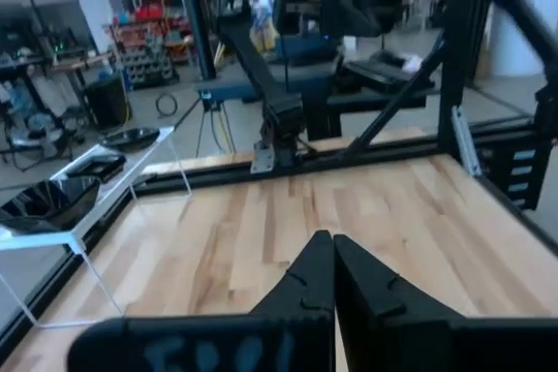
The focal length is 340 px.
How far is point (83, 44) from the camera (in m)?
3.78
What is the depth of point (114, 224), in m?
0.67
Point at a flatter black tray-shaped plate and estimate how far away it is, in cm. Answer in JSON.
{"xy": [103, 165], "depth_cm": 51.1}
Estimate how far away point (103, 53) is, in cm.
394.6
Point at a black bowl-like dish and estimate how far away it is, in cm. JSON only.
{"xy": [51, 194], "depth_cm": 41.2}
